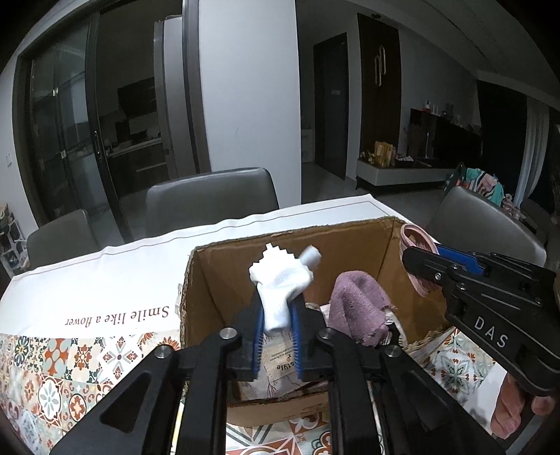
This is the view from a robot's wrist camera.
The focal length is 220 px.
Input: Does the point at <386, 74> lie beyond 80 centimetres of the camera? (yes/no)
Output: Yes.
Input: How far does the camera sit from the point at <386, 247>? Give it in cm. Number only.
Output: 24.9
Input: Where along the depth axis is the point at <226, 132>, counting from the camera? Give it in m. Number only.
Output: 1.120
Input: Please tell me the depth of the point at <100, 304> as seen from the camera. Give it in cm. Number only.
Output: 30.5
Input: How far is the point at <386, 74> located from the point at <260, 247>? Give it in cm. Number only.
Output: 280.5
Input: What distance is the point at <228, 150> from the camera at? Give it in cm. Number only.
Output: 118.6
